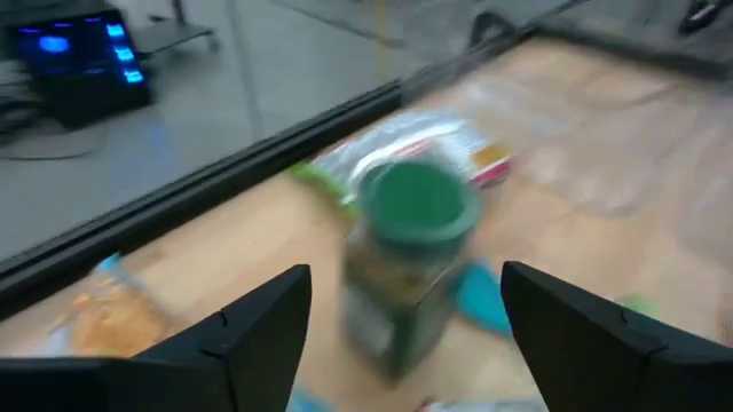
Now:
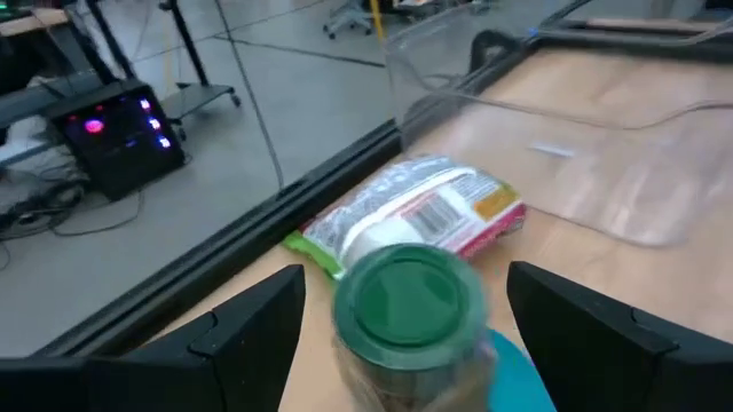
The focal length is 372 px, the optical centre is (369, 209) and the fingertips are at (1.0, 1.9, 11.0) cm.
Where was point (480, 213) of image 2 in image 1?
[474, 162]
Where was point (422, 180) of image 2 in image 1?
[425, 129]
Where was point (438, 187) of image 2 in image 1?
[440, 136]
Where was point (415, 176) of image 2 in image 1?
[418, 126]
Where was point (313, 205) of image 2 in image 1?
[316, 142]
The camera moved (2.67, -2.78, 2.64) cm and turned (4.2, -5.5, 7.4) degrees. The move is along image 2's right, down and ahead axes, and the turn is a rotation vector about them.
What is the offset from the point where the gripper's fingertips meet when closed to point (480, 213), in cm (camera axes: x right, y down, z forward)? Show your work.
Match in image 1: (474, 162)
Lens distortion: small
Corrected for the turn = (474, 162) rotated by (-4.2, 5.5, -7.4) degrees = (507, 173)
Parallax in y = 173 − 213 = -40 px
Pixels from centre = 173 − 209 = -36 px
Depth = (focal length × move down − pixels from centre × move ahead) ÷ parallax = (372 × (-2.78) − (-36) × 2.64) ÷ (-40) = (-1034.16 − (-95.04)) ÷ (-40) = -939.12 ÷ (-40) = 23.5 cm
Right of the camera = (x − centre x) × depth ÷ focal length = (480 − 369) × 23.5 ÷ 372 = 7.0 cm
Down from the camera = (y − centre y) × depth ÷ focal length = (213 − 209) × 23.5 ÷ 372 = 0.3 cm
From the fingertips = (right, down, depth) − fingertips = (7.0, 0.3, 23.5) − (1.0, 1.9, 11.0) = (6.0, -1.6, 12.5) cm
Between the fingers? no
